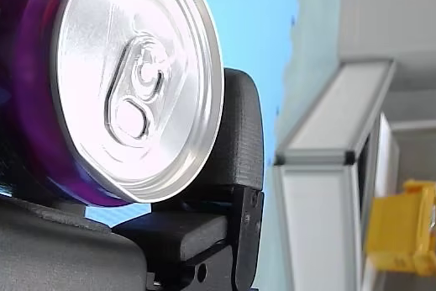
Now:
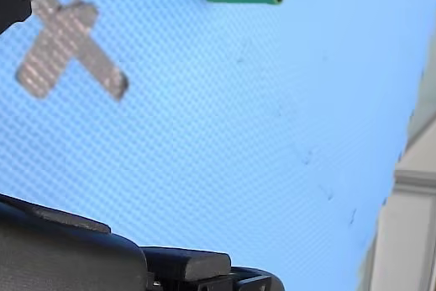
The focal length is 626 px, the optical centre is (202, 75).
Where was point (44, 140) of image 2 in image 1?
out of view
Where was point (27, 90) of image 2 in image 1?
out of view
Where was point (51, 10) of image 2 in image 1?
out of view
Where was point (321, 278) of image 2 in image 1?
out of view
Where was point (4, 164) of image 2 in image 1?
out of view
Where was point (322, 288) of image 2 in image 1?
out of view
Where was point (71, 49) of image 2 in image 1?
out of view
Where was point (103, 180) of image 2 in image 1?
out of view
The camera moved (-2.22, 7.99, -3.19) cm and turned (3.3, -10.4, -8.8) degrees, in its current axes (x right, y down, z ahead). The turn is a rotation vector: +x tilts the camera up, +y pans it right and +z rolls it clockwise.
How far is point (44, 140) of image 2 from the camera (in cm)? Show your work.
In image 1: out of view, so can't triangulate
Depth by eye ≈ 31.9 cm
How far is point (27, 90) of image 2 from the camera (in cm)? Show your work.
In image 1: out of view, so can't triangulate
Depth by eye ≈ 30.8 cm
